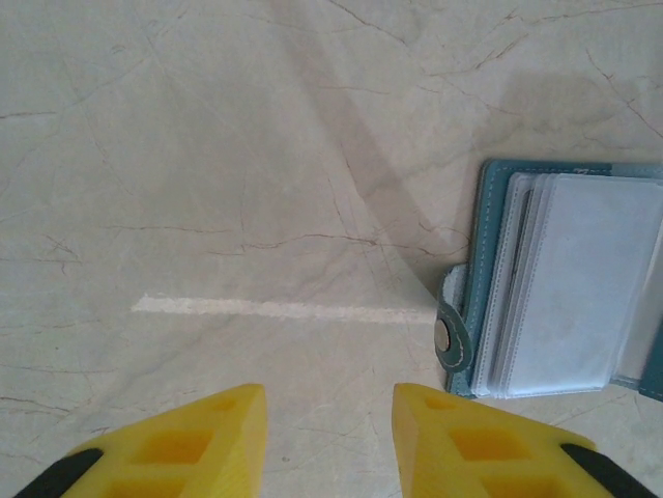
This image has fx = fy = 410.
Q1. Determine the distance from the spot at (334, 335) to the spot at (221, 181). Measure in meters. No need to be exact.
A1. 0.07 m

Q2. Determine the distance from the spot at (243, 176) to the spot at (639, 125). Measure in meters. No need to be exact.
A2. 0.16 m

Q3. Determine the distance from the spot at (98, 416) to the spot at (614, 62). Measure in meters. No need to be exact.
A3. 0.23 m

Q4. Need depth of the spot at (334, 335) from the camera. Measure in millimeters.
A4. 157 mm

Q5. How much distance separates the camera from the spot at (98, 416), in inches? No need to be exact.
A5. 6 in

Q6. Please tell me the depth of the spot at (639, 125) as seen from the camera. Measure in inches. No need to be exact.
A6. 6 in

